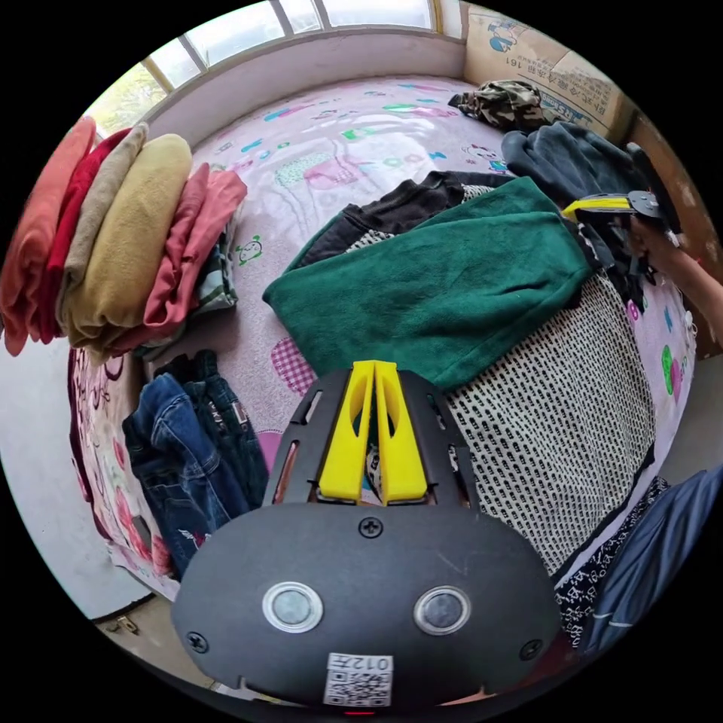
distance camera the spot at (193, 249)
Somewhere near 20.7 centimetres.
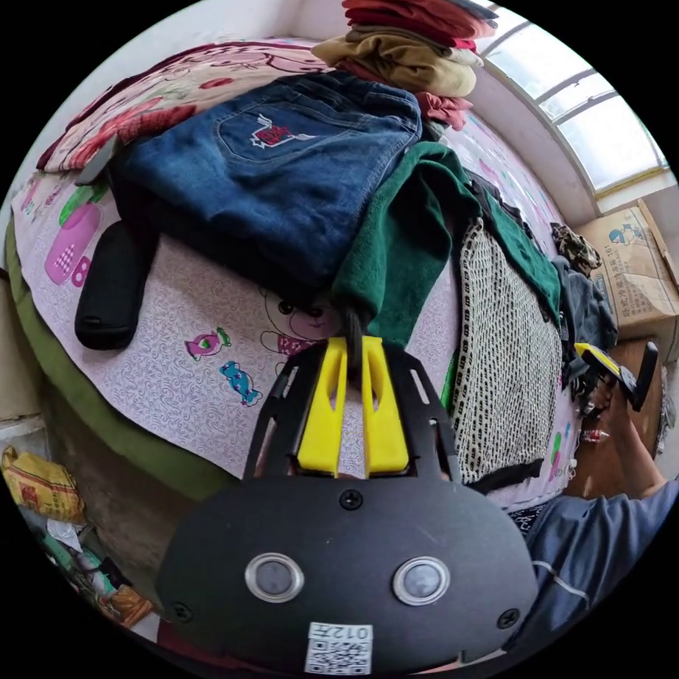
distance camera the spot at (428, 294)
Somewhere near 25.7 centimetres.
